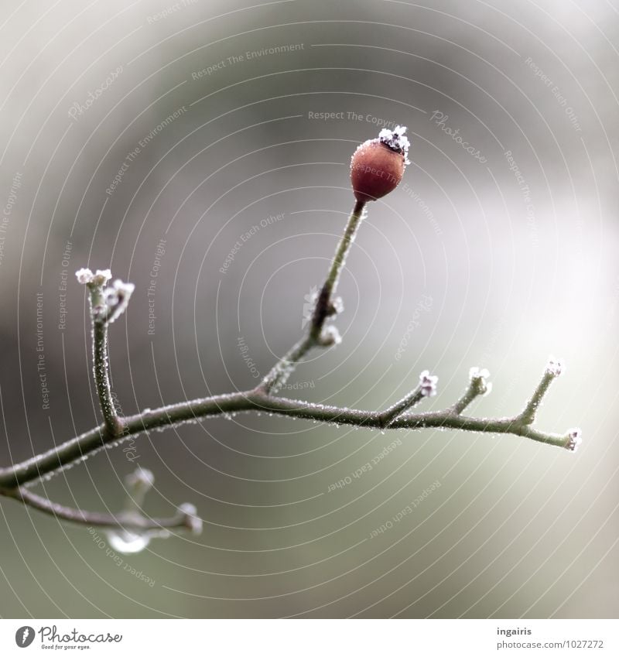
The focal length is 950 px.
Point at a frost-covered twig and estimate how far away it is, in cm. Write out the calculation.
Location: (541, 390)
Opposite edges: (523, 423), (558, 360)
Size in the image = sqrt((558 - 523)^2 + (423 - 360)^2) = 72 px
True size ≈ 1.0 cm
Distance = focal length * true size / size in the image = 950 * 1.0 / 72 = 13.2 cm
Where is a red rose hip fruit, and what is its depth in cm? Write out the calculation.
Location: (379, 164)
Opposite edges: (357, 200), (402, 127)
Size in the image = sqrt((402 - 357)^2 + (200 - 127)^2) = 86 px
True size ≈ 1.2 cm
Distance = focal length * true size / size in the image = 950 * 1.2 / 86 = 13.3 cm
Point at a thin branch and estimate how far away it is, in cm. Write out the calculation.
Location: (100, 323)
Opposite edges: (100, 269), (107, 432)
Size in the image = sqrt((107 - 100)^2 + (432 - 269)^2) = 163 px
True size ≈ 2.2 cm
Distance = focal length * true size / size in the image = 950 * 2.2 / 163 = 12.8 cm
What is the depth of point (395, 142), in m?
0.129
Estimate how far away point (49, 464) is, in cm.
13.8
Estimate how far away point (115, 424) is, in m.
0.136
